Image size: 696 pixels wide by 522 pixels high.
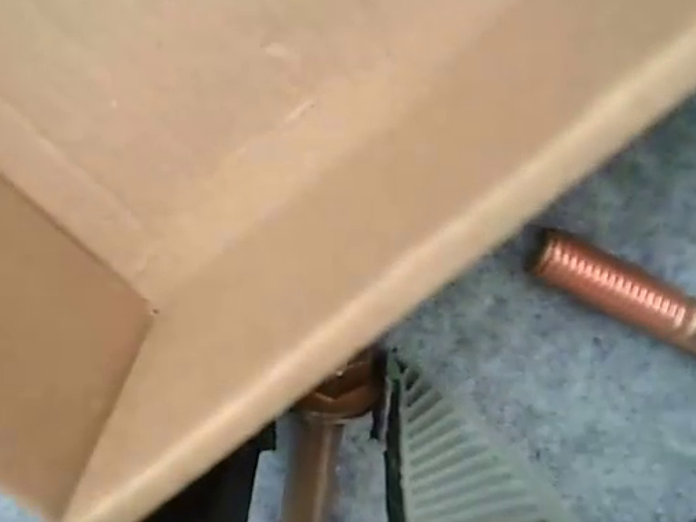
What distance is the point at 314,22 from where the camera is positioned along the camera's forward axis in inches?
3.87

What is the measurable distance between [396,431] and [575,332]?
1.73 inches

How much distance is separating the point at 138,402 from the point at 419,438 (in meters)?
0.04

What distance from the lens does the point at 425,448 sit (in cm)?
9.7

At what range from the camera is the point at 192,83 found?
101mm

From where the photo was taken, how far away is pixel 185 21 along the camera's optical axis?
9.7 centimetres

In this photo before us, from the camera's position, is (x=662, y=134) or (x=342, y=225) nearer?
(x=342, y=225)

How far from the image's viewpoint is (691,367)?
0.12 m

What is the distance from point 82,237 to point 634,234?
100mm

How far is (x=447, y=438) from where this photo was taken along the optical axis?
0.10m

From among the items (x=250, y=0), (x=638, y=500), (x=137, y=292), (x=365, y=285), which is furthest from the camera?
(x=638, y=500)

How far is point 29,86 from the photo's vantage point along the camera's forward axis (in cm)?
10.1

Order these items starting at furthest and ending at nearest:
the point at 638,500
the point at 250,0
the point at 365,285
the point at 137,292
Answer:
the point at 638,500
the point at 137,292
the point at 250,0
the point at 365,285

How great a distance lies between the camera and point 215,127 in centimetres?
10.5

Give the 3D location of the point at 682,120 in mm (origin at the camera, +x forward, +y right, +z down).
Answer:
(106, 55, -23)

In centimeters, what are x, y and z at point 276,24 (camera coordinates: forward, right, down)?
(9.8, -1.1, -3.7)

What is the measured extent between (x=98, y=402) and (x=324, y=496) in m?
0.06

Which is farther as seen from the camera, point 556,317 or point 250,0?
point 556,317

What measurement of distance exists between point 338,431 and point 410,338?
2.4 centimetres

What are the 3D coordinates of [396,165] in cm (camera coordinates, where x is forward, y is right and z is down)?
(8.1, 0.6, -1.2)

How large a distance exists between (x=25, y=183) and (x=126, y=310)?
0.03 meters

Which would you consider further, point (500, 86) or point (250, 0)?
point (250, 0)

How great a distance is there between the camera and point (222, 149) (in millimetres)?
107
